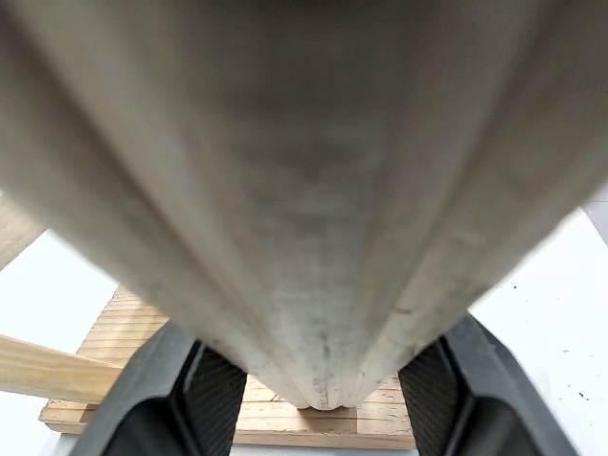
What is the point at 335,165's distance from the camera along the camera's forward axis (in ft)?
0.113

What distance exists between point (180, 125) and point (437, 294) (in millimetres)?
46

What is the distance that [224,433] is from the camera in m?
0.069

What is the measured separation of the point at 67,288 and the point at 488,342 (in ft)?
1.178

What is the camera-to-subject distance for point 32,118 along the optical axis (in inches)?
1.30

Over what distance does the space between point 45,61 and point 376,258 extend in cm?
4.5

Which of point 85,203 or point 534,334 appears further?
point 534,334

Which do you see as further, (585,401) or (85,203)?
(585,401)

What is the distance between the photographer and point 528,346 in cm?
18.7

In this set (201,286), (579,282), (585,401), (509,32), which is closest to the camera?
(509,32)

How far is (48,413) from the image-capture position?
0.177 meters

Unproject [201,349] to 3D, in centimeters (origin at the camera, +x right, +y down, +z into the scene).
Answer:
(-2.2, 2.7, 6.3)

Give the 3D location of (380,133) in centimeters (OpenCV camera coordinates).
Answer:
(0.8, -1.0, 3.2)

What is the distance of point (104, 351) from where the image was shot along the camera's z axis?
20.1 centimetres

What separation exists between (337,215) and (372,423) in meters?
0.143

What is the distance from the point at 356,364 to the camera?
69mm

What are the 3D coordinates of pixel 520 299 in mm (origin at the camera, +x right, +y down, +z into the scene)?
(165, 54, 214)

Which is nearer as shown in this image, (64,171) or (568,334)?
(64,171)

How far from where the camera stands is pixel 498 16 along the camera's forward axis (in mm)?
28

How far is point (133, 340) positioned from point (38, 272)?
0.646ft

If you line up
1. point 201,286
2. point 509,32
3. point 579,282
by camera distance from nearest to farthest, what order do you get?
point 509,32 < point 201,286 < point 579,282

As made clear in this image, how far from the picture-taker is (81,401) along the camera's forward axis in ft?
0.486

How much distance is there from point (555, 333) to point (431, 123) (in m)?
0.240
